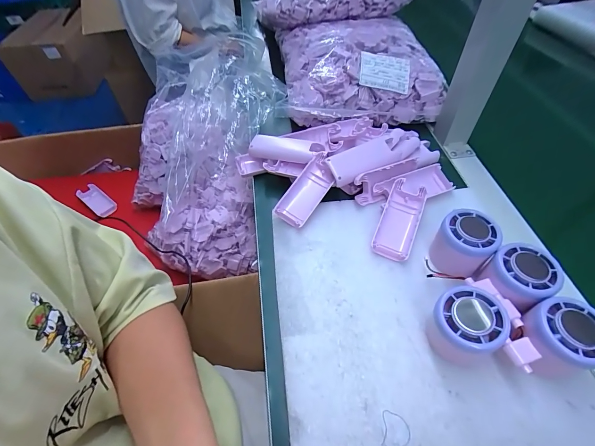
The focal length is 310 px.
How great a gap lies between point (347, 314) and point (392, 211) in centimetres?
14.1

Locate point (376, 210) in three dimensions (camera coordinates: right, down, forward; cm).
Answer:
(10.1, -1.6, 39.5)

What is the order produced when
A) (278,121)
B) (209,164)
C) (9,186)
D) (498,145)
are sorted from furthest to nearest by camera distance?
1. (498,145)
2. (209,164)
3. (278,121)
4. (9,186)

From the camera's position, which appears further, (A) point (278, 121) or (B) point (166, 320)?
(A) point (278, 121)

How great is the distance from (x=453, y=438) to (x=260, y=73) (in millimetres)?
539

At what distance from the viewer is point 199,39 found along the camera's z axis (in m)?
0.907

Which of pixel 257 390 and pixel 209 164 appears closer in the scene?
pixel 257 390

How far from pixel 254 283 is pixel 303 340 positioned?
0.554 ft

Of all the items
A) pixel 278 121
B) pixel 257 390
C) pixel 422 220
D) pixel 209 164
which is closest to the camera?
pixel 422 220

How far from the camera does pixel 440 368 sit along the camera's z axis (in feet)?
0.926

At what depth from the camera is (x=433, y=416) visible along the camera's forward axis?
261mm

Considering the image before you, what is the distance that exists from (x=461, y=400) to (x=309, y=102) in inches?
16.01

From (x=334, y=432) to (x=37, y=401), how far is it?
0.687ft

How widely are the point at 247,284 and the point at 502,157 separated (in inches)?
25.20

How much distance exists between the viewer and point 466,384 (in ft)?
0.891

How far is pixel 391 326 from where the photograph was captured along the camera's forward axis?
31.0cm

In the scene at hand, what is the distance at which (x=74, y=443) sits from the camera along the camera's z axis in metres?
0.209

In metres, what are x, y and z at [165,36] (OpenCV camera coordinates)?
(-0.340, -0.482, 0.794)

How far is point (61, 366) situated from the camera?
0.638 ft

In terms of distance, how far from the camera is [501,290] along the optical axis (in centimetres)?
28.8

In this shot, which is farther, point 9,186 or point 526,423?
point 526,423

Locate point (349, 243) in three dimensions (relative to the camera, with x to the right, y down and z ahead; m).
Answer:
(0.062, 0.025, 0.367)

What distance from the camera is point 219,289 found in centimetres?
45.8
